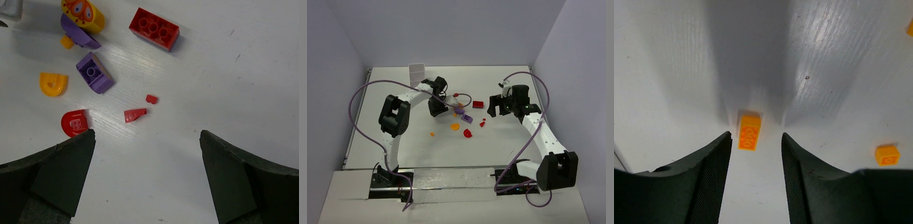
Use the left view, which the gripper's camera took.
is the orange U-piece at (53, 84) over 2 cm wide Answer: Yep
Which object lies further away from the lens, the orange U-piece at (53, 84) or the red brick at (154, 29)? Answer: orange U-piece
